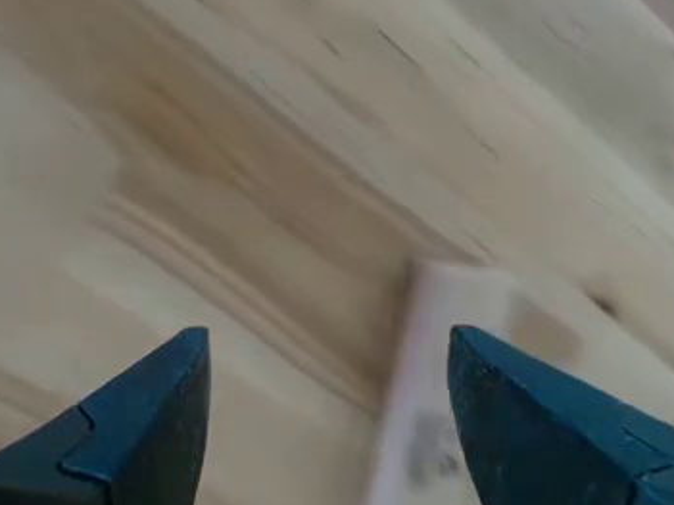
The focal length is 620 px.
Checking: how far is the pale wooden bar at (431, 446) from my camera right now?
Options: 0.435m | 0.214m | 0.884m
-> 0.214m
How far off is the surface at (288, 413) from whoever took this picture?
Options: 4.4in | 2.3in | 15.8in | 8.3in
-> 8.3in
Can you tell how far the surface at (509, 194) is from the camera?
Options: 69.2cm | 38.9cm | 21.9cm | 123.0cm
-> 21.9cm
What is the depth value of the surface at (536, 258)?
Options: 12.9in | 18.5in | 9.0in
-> 9.0in
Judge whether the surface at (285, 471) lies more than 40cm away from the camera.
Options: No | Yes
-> No
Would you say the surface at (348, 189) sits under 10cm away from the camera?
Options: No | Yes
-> No
